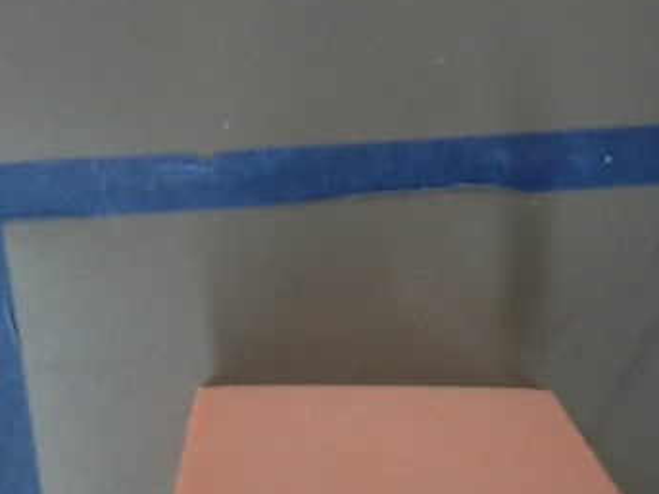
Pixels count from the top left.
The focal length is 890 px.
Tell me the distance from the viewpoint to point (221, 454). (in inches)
5.1
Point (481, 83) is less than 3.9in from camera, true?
No.
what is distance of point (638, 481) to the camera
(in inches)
6.4
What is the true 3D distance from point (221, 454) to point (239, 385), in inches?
1.1
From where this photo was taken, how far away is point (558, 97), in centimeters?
14.7
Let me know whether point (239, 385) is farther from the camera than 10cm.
Yes.
